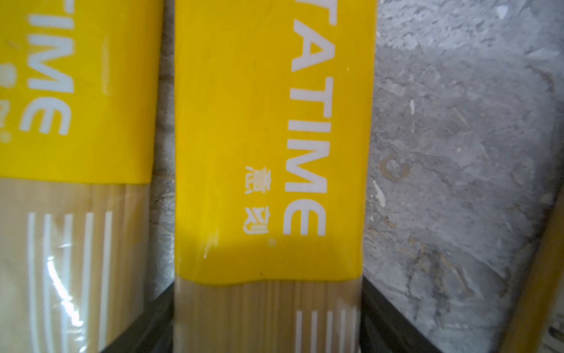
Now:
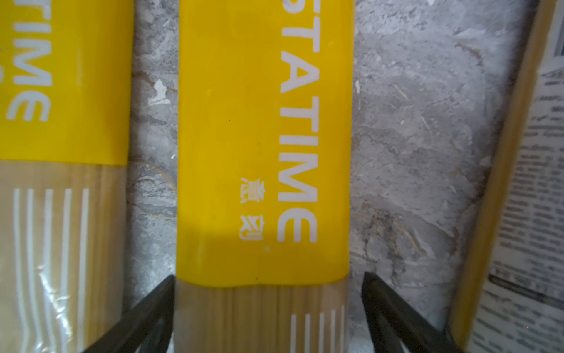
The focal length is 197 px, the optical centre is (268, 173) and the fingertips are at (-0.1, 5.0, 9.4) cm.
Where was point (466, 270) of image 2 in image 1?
[518, 316]
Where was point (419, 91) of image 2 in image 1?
[480, 116]
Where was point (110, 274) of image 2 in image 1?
[132, 304]
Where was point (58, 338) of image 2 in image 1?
out of view
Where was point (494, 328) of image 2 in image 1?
out of view
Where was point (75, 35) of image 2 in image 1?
[101, 33]
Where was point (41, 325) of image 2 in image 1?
out of view
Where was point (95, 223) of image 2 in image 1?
[118, 251]
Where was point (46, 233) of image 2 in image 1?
[64, 265]
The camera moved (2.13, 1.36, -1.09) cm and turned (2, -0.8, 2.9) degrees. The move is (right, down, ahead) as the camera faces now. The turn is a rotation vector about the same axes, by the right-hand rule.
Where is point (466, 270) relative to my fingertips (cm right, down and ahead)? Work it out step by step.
Match in image 1: (518, 316)
Lens distortion: small
With the camera's turn undone = (518, 316) rotated by (-2, 0.8, -2.9) degrees = (539, 316)
Shift in x = 539 - 466 = 73 px
Pixels from centre = 539 - 268 = 271 px
Depth = (focal length × move right - pixels from centre × move ahead) / shift = (197 × 2.13 - 271 × (-1.09)) / 73 = (419.61 - (-295.39)) / 73 = 715 / 73 = 9.8 cm
Right of the camera ≈ 9.9 cm
Down from the camera ≈ 4.6 cm
Offset = (right, down, depth) - fingertips = (9.9, 4.6, 9.8) - (-0.1, 5.0, 9.4) = (10.0, -0.4, 0.4) cm
Between the fingers? no
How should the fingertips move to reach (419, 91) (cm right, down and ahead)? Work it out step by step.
Match in image 1: (480, 116)
Lens distortion: small
With the camera's turn undone = (480, 116) rotated by (-2, 0.8, -2.9) degrees = (481, 112)
Shift in x = 481 - 419 = 62 px
Pixels from centre = 481 - 268 = 213 px
Depth = (focal length × move right - pixels from centre × move ahead) / shift = (197 × 2.13 - 213 × (-1.09)) / 62 = (419.61 - (-232.17)) / 62 = 651.78 / 62 = 10.5 cm
Right of the camera ≈ 8.1 cm
Down from the camera ≈ -4.1 cm
Offset = (right, down, depth) - fingertips = (8.1, -4.1, 10.5) - (-0.1, 5.0, 9.4) = (8.2, -9.1, 1.1) cm
Between the fingers? no
